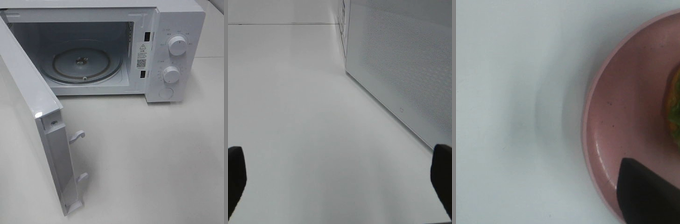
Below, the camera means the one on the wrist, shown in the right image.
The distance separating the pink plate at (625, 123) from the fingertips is 14cm.
